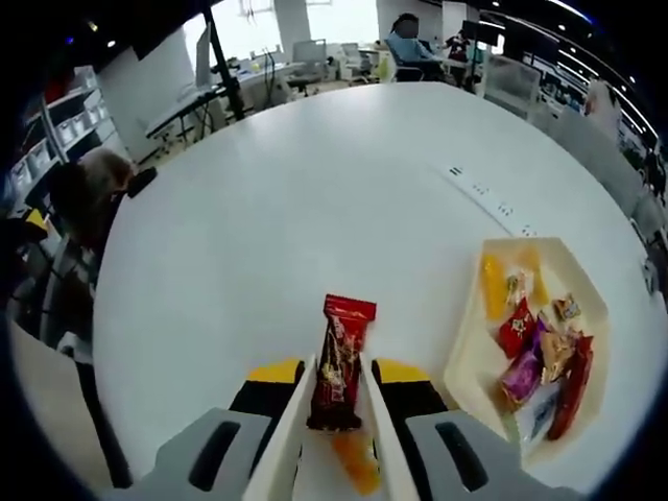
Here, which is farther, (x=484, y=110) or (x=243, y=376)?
(x=484, y=110)

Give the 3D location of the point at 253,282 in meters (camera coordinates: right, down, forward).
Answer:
(-0.076, 0.022, 0.188)

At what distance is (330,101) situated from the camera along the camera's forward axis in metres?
0.452

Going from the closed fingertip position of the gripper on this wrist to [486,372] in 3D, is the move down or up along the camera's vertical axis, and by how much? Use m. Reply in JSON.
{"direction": "down", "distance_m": 0.029}

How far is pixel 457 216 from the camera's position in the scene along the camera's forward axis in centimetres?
20.9

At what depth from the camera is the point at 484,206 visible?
0.704 ft

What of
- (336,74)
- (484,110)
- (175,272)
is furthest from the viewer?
(336,74)

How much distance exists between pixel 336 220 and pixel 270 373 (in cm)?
16.2

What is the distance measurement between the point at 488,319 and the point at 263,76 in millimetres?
2075

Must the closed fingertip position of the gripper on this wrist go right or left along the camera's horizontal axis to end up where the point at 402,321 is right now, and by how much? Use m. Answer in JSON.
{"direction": "right", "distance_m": 0.037}

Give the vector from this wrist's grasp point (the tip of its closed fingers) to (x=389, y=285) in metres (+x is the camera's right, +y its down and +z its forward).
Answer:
(0.031, -0.033, 0.047)

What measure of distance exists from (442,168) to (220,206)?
0.979 ft

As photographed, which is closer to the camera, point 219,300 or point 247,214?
point 219,300

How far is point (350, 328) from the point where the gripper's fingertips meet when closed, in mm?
19

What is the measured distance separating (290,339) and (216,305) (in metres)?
0.081

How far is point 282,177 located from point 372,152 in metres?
0.130

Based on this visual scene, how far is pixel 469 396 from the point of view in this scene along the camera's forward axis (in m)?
0.112

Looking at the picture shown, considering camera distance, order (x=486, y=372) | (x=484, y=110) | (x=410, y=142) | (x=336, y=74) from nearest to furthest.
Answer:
1. (x=486, y=372)
2. (x=410, y=142)
3. (x=484, y=110)
4. (x=336, y=74)

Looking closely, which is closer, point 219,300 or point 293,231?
point 219,300

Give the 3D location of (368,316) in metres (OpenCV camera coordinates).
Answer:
(0.022, 0.042, 0.151)

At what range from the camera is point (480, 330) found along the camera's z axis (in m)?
0.136

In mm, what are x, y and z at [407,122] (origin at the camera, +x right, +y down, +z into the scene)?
(132, -256, 348)

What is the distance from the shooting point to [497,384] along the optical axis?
11.1 cm

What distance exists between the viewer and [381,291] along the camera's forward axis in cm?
17.3

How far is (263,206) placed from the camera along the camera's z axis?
0.243m

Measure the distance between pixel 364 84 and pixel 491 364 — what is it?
4.451 metres

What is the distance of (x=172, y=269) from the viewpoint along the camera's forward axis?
206 mm
